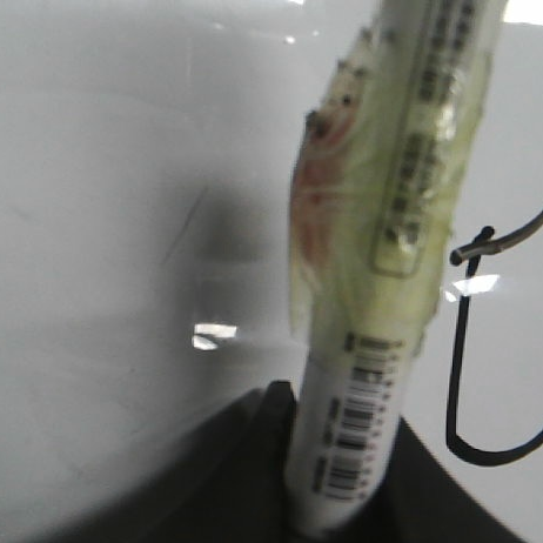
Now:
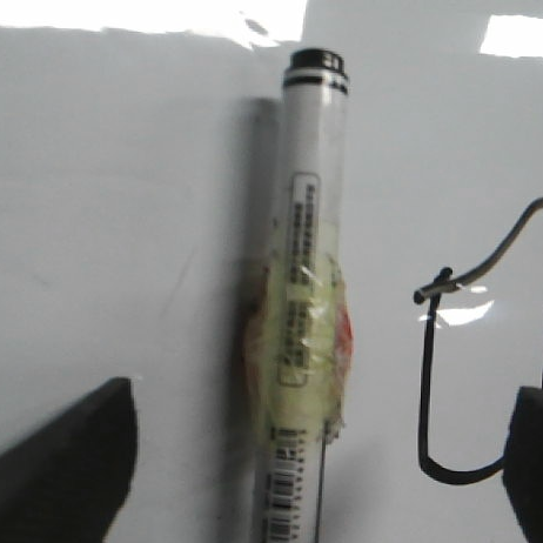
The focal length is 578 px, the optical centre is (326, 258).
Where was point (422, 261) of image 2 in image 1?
[461, 218]
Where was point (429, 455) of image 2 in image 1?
[457, 434]
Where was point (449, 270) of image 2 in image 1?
[491, 230]
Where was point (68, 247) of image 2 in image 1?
[54, 173]
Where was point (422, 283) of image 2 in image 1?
[460, 244]
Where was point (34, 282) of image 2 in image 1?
[12, 212]
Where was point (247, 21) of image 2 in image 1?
out of view
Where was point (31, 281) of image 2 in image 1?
[8, 211]
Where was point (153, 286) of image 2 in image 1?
[155, 226]
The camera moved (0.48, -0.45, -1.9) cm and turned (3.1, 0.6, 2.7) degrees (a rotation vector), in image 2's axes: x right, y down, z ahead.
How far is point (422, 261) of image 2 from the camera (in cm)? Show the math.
Match in image 1: (461, 218)
Lens distortion: small
Without the rotation = (461, 218) rotated by (-3.1, -0.6, -2.7) degrees = (453, 243)
Disparity in x = 453 − 422 = 31 px
Pixels from centre = 453 − 326 = 127 px
Depth = (focal length × move right − pixels from centre × move ahead) ÷ disparity = (578 × 0.48 − 127 × (-1.9)) ÷ 31 = (277.44 − (-241.3)) ÷ 31 = 518.74 ÷ 31 = 16.7 cm
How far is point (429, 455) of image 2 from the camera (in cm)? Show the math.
Match in image 1: (457, 434)
Lens distortion: small
Without the rotation = (457, 434) rotated by (-3.1, -0.6, -2.7) degrees = (462, 462)
Disparity in x = 462 − 429 = 33 px
Pixels from centre = 462 − 326 = 136 px
Depth = (focal length × move right − pixels from centre × move ahead) ÷ disparity = (578 × 0.48 − 136 × (-1.9)) ÷ 33 = (277.44 − (-258.4)) ÷ 33 = 535.84 ÷ 33 = 16.2 cm
